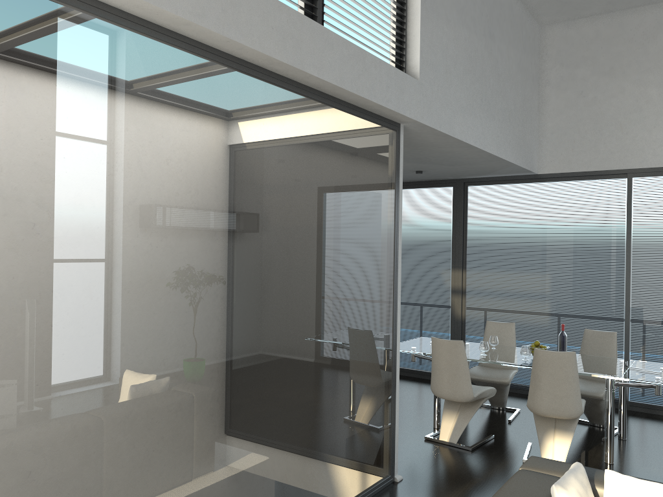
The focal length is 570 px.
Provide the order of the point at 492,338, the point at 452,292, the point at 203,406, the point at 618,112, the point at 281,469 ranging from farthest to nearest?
the point at 452,292 > the point at 618,112 > the point at 492,338 > the point at 281,469 > the point at 203,406

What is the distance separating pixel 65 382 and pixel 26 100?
104 cm

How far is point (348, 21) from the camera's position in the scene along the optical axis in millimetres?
3719

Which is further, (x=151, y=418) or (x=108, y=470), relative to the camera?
(x=151, y=418)

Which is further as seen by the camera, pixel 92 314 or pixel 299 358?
pixel 299 358

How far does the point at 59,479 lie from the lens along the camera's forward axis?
2.14 metres

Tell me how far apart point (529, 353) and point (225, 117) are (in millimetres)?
3804

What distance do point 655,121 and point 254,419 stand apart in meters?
5.62

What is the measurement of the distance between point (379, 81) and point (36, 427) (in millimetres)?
2793

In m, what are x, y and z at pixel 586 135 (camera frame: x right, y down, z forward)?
(2.98, -1.32, 6.69)

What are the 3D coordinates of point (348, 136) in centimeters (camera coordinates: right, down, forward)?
(11, -73, 375)

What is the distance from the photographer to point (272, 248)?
313 centimetres

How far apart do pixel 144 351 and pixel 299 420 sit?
1.23 m

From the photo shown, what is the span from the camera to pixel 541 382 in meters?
4.69

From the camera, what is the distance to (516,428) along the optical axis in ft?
18.6

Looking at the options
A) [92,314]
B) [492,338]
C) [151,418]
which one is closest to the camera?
[92,314]

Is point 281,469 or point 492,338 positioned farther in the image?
point 492,338

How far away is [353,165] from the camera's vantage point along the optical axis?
380cm

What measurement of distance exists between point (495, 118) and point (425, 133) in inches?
53.3

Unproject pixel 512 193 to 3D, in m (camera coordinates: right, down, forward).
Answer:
(2.27, -0.69, 7.20)

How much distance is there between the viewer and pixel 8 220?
1.97 m

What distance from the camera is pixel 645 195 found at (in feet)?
20.8

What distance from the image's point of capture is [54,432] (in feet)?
6.95
